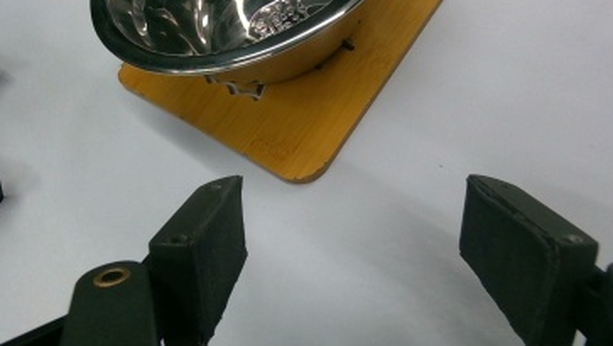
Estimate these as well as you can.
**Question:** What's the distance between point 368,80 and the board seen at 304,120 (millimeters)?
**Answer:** I'd say 33 millimeters.

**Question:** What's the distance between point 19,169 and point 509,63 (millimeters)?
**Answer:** I'd say 250 millimeters.

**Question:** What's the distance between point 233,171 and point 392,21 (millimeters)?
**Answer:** I'd say 99 millimeters.

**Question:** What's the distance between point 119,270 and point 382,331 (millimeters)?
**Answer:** I'd say 86 millimeters.

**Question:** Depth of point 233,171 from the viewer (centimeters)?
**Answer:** The camera is 16.2 centimeters from point 233,171.

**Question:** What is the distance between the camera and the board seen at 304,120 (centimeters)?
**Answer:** Estimated at 15.8 centimeters.

